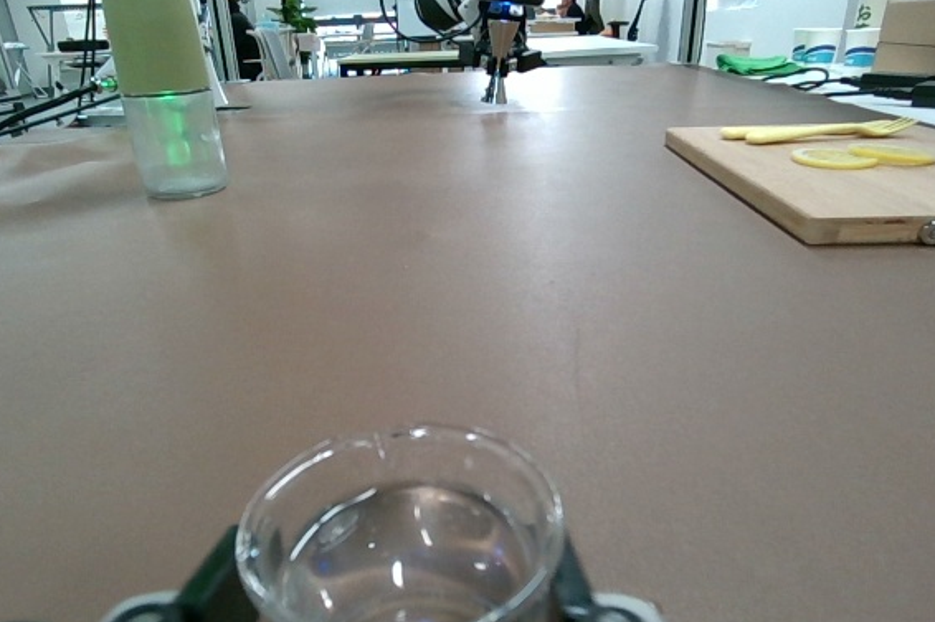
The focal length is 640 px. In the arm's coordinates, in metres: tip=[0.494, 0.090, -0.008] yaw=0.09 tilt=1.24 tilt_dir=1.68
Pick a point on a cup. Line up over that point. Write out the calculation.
Cup: pixel (398, 553)
Going straight down, the gripper lands at: (400, 553)
Gap right in the picture ≈ 0.000 m
Gap up in the picture ≈ -0.002 m
Picture right, in the arm's axes = (cos(yaw), sin(yaw)) = (cos(0.09), sin(0.09)) = (0.996, 0.090)
Picture up, in the arm's axes = (-sin(yaw), cos(yaw)) = (-0.090, 0.996)
Move = gap right × picture right + gap up × picture up = 0.000 × (0.996, 0.090) + (-0.002) × (-0.090, 0.996) = (0.000, -0.002) m
Target = tip + move = (0.494, 0.090) + (0.000, -0.002) = (0.494, 0.088) m
Length of the move = √(0.000² + (-0.002)²) = 0.002 m
Lined up to begin with (within 0.02 m)? 0.002 < 0.02, so yes
